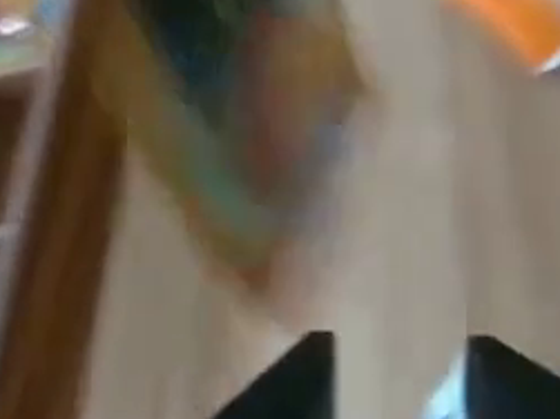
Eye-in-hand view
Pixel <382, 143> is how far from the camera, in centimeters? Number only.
27.2
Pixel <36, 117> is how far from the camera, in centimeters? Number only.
30.5
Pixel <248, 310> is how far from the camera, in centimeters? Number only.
27.6
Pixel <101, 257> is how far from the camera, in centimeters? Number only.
32.0
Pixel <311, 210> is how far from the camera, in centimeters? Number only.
27.8
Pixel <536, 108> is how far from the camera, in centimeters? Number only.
24.5
